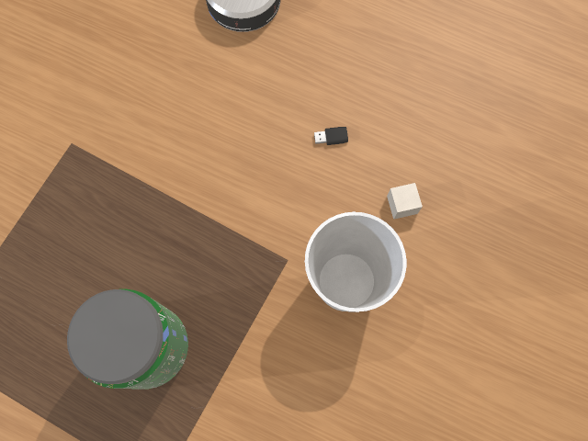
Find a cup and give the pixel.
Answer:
(355, 262)

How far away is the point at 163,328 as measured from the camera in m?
0.524

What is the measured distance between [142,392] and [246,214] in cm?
20.4

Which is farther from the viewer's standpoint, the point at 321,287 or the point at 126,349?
the point at 321,287

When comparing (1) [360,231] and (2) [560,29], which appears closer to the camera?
(1) [360,231]

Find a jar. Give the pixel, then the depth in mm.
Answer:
(127, 341), 504 mm

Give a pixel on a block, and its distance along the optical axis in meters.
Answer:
(404, 200), 0.635 meters

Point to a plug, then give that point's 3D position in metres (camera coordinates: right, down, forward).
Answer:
[332, 136], at (0.041, -0.090, 0.674)

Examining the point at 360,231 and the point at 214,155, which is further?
the point at 214,155

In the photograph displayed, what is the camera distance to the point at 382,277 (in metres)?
0.603

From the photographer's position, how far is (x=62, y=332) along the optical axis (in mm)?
628

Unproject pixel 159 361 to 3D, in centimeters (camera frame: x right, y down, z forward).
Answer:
(-11.1, 11.6, 51.8)

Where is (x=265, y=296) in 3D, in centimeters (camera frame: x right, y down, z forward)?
(-2.9, 7.7, 63.6)

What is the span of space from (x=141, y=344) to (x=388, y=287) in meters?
0.219

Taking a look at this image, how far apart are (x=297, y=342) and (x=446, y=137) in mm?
271

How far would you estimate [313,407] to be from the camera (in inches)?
23.94

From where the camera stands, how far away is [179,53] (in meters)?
0.709

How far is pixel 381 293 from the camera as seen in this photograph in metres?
0.577

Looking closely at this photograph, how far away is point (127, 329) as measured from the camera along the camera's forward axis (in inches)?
19.95

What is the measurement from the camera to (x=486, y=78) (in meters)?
0.699

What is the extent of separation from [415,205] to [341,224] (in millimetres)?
107
